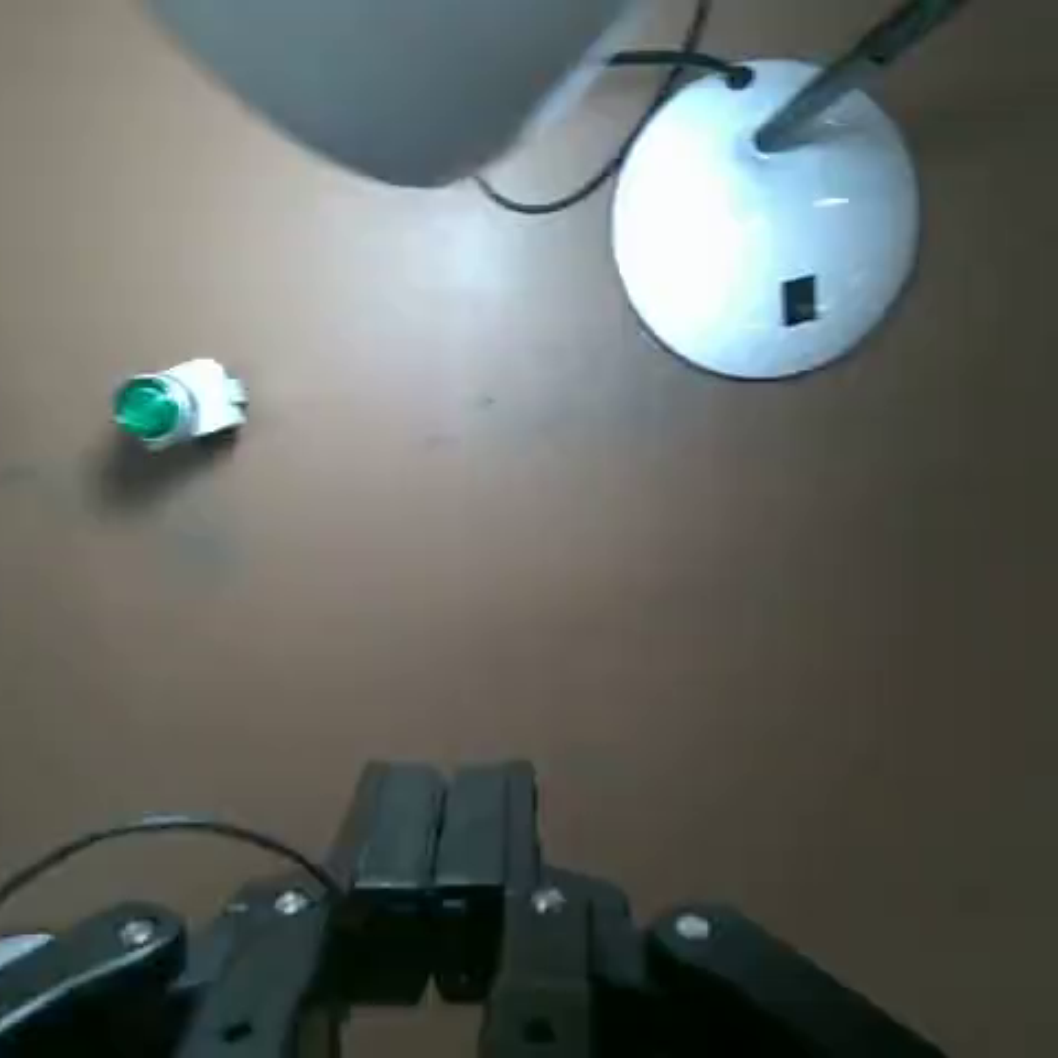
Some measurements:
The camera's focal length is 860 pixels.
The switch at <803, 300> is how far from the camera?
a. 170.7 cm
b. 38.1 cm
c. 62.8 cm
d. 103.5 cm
b
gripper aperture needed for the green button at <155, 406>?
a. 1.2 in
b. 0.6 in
a
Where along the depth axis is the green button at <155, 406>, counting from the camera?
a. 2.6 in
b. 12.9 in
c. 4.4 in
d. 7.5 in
b
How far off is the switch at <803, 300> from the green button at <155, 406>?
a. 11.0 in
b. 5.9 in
a
